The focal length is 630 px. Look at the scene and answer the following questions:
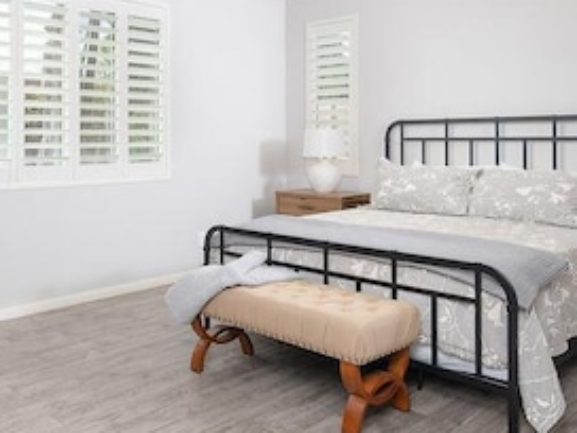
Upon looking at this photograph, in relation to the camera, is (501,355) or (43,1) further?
(43,1)

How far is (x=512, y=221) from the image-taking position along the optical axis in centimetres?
402

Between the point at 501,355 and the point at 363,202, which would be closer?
the point at 501,355

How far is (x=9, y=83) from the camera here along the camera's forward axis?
13.3 ft

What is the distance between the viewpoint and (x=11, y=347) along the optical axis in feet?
11.8

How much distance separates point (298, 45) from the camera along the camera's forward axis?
594cm

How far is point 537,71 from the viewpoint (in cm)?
455

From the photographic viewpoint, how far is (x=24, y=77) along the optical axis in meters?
4.11

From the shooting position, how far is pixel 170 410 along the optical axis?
2813 mm

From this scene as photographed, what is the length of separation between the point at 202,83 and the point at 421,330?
3.24 meters

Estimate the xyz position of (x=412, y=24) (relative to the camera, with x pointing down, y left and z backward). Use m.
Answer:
(-1.58, -0.99, -5.15)

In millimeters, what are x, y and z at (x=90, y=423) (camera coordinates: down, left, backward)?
(882, 858, -2676)

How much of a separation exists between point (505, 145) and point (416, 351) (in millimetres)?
2297

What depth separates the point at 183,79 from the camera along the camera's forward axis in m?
5.18

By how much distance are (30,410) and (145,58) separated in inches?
117

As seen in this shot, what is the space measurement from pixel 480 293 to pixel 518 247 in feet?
1.45

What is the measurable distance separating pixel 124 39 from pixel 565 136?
3.25m

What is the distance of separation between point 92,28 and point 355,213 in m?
2.34

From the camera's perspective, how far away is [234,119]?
18.6 feet

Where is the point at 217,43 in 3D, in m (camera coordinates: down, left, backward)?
(-1.53, 0.64, -5.43)

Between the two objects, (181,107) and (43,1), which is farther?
(181,107)

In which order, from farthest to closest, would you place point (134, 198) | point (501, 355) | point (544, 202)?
point (134, 198) → point (544, 202) → point (501, 355)

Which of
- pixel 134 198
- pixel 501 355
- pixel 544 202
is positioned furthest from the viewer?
pixel 134 198
